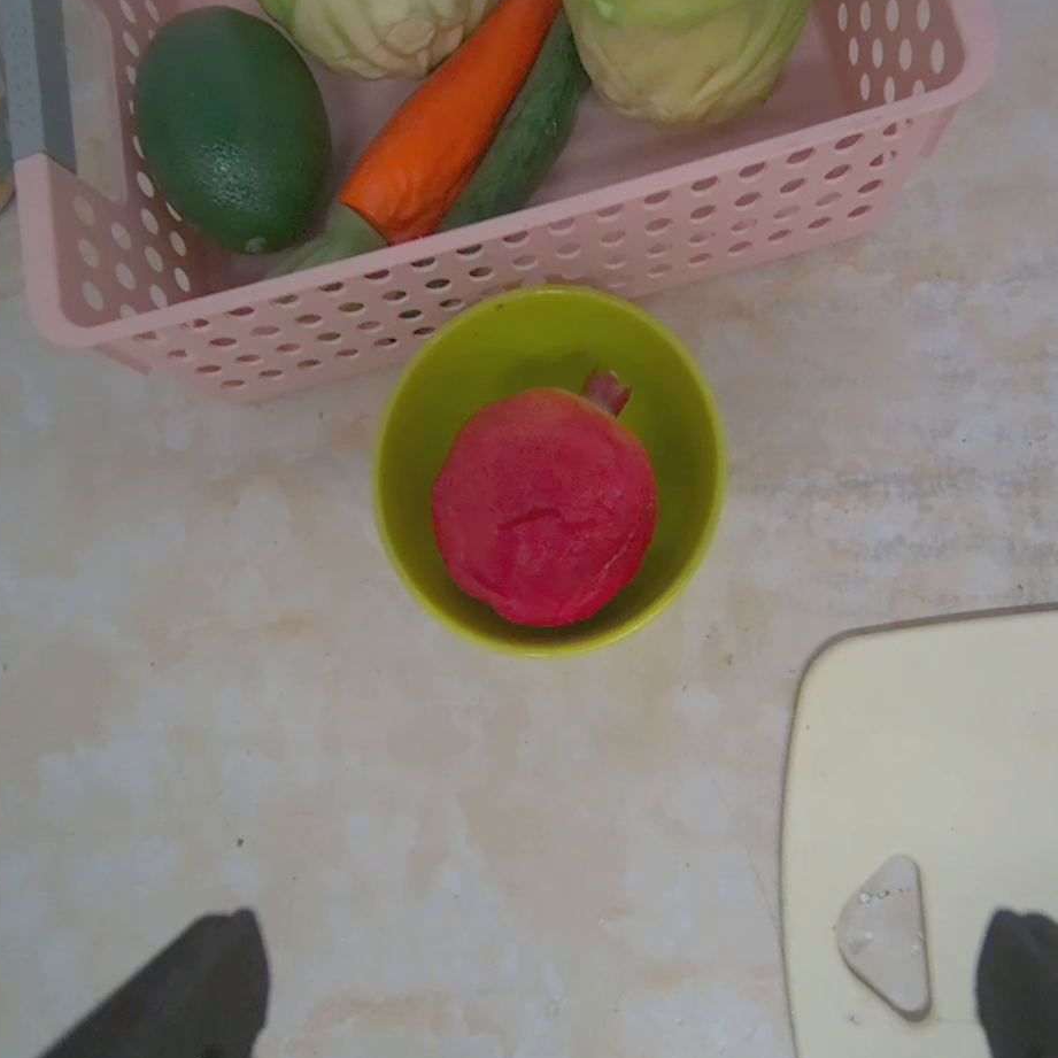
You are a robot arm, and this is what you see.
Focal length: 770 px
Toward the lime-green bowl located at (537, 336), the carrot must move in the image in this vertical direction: down.
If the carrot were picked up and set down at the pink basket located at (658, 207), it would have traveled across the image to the right.
